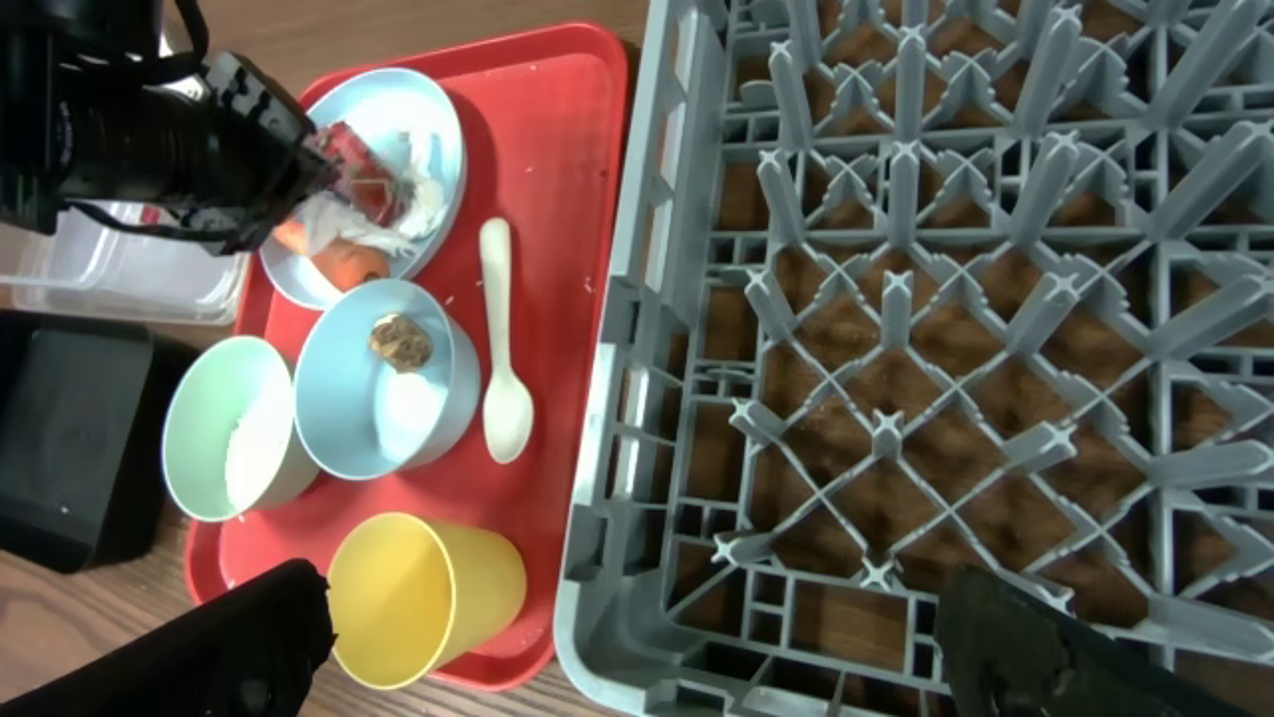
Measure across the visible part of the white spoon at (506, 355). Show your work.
Physical span ≈ 15.3 cm
Edges: (504, 219), (509, 460)
Span in pixels = √((509 - 504)² + (460 - 219)²) = 241 px
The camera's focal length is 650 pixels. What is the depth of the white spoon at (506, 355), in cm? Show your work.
Distance from the camera = focal length · physical span / span in pixels = 650 · 15.3 / 241 = 41.3 cm
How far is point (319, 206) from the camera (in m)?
0.406
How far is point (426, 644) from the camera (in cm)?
32.2
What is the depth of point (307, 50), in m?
0.548
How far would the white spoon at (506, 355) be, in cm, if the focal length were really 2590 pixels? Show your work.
Distance from the camera = focal length · physical span / span in pixels = 2590 · 15.3 / 241 = 164.4 cm
